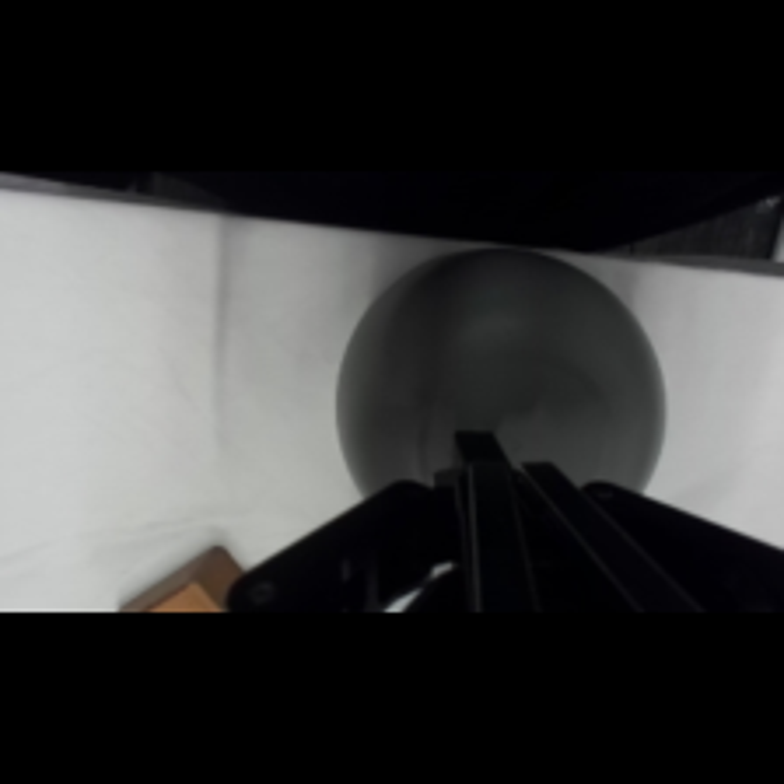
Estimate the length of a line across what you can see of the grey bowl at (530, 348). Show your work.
Physical size ~ 14.7 cm
Opposite edges: (343, 373), (658, 369)
Apparent size = sqrt((658 - 343)**2 + (373 - 369)**2) = 315 px
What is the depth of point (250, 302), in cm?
23.1
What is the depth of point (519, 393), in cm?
17.0
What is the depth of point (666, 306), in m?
0.226
